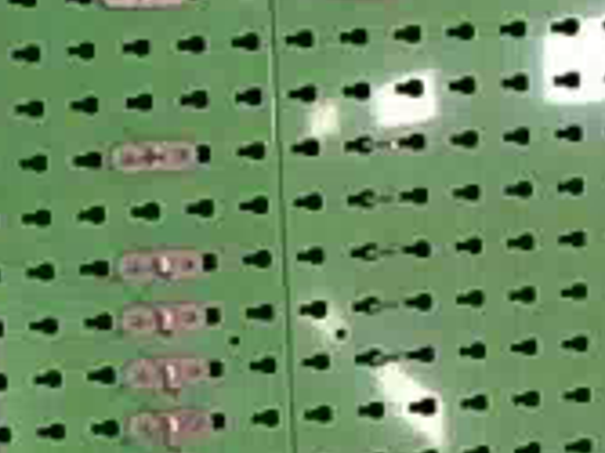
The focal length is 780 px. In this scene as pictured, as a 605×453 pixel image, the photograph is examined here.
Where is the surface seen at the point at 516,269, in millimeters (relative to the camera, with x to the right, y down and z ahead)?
(197, 40, 773)

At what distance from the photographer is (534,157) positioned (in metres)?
0.77

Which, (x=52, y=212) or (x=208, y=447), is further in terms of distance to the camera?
(x=208, y=447)

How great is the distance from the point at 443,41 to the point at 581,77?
135mm

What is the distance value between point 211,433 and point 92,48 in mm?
378

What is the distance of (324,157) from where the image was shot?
2.402 feet

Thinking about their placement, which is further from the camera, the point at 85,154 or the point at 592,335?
the point at 592,335

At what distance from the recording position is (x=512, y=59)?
0.75 meters

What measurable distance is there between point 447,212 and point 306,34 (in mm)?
212

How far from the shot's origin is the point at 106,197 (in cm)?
70.2

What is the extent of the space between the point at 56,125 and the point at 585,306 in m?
0.53

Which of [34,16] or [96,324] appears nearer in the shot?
[34,16]

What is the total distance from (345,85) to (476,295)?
0.24m

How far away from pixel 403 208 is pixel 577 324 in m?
0.20

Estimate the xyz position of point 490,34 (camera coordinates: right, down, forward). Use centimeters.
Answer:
(17.2, -17.9, 74.8)

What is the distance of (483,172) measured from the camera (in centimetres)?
75.9

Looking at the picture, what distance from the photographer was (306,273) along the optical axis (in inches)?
29.11

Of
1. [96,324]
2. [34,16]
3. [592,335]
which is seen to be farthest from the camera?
[592,335]

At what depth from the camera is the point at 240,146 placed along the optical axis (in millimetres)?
719

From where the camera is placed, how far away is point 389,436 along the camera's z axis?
76.7cm

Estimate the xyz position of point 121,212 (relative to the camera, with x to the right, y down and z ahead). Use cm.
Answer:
(-16.7, -1.4, 70.5)

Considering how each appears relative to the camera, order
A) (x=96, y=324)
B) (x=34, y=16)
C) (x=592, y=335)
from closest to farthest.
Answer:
1. (x=34, y=16)
2. (x=96, y=324)
3. (x=592, y=335)

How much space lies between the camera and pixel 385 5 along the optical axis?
0.73 m
